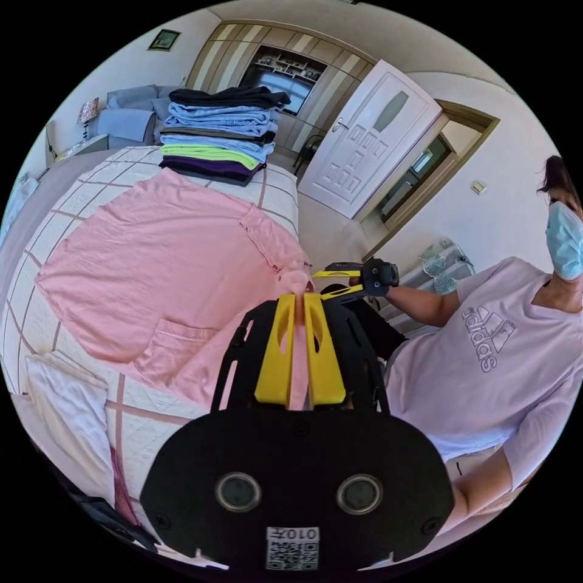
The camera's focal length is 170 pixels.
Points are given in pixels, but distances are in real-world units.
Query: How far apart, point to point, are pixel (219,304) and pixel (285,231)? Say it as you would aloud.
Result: eleven inches
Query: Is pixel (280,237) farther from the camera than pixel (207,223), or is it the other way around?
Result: pixel (280,237)
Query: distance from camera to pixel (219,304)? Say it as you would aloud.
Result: eleven inches
